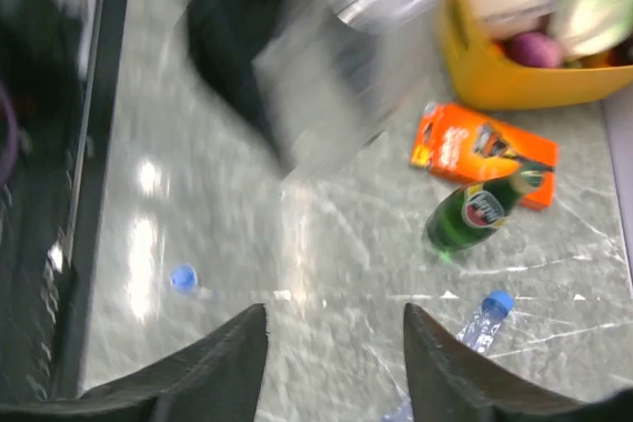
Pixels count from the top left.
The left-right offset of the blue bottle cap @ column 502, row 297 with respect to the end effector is 19.4 cm to the right.
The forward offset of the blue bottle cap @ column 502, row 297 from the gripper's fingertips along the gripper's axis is 23.4 cm.
